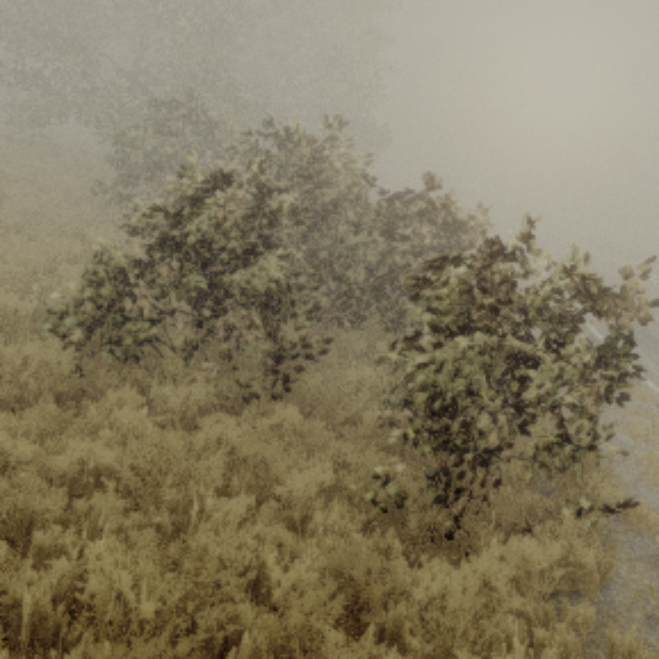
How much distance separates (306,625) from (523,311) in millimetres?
3223

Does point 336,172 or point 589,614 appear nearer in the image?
point 589,614

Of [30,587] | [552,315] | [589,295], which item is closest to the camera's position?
[30,587]

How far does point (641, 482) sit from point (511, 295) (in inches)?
154

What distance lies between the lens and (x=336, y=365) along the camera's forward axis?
433 inches

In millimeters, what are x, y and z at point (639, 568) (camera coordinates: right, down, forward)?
(3080, 2328, 7126)

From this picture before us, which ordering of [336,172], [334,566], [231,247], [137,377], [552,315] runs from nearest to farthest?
[334,566] → [552,315] → [231,247] → [137,377] → [336,172]

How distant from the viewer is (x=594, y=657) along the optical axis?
18.7ft

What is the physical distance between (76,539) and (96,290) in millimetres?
3517

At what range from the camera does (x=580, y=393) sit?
739 centimetres

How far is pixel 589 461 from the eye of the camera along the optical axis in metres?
7.81

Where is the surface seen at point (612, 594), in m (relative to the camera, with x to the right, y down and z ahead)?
(2.58, 2.35, 6.59)

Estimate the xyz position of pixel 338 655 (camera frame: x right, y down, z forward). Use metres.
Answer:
(0.12, 2.03, 5.05)

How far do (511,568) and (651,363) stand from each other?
12069mm

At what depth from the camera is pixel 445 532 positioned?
253 inches

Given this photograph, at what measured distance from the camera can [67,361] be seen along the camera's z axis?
8.32m

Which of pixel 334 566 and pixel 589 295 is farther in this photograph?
pixel 589 295

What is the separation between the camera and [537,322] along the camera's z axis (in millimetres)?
7372

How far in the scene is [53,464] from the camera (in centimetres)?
680

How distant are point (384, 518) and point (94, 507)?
2652mm

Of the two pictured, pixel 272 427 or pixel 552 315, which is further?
pixel 272 427

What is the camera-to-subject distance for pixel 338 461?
8139mm

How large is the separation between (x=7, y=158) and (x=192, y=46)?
303 inches
